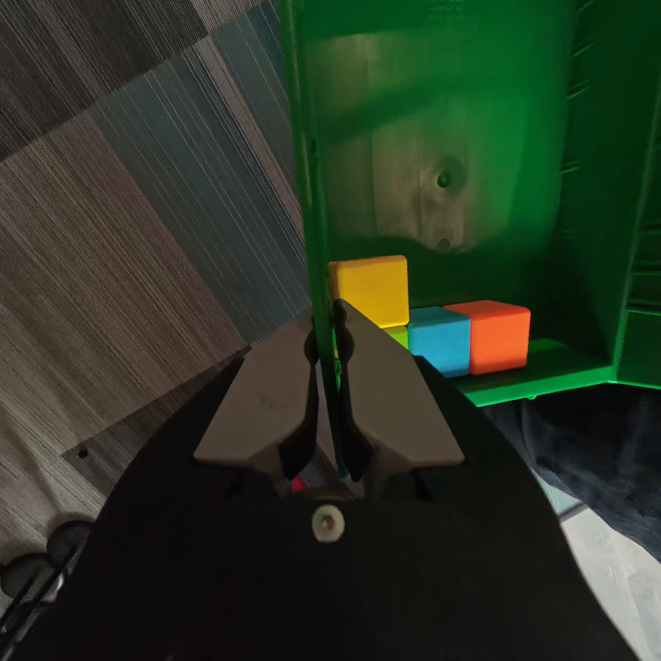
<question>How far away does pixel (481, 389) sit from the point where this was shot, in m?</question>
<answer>approx. 0.176m</answer>
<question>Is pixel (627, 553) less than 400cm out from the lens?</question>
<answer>yes</answer>
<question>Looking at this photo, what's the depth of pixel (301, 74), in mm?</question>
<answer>approx. 93mm</answer>
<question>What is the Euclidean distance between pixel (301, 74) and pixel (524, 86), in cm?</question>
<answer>approx. 18.5cm</answer>
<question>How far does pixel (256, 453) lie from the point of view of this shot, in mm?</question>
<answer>approx. 65mm</answer>
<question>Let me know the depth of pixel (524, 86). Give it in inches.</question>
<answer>approx. 7.3in</answer>
